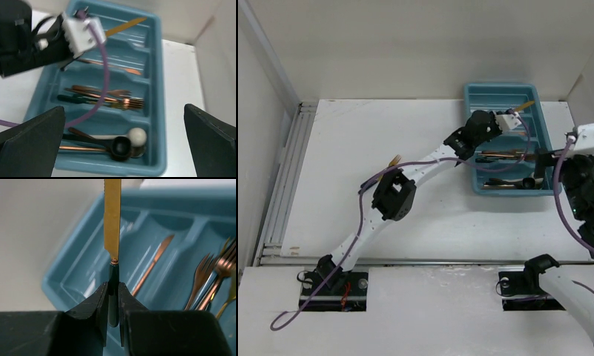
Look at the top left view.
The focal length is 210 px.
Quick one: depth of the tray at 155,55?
About 0.587 metres.
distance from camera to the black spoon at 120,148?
About 0.472 metres.
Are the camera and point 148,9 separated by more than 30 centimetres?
Yes.
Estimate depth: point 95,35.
About 0.308 metres.
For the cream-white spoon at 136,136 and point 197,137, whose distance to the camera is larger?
The cream-white spoon at 136,136.
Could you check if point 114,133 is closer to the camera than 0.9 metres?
Yes.
